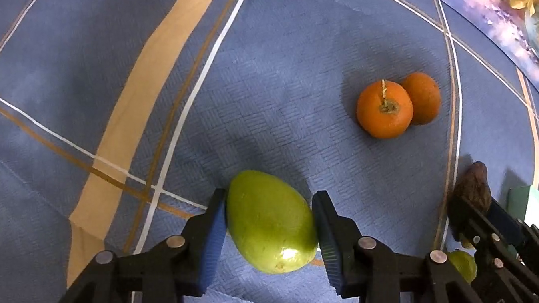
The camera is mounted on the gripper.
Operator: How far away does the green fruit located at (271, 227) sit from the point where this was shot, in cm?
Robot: 8.9 cm
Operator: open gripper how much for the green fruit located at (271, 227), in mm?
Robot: 35 mm
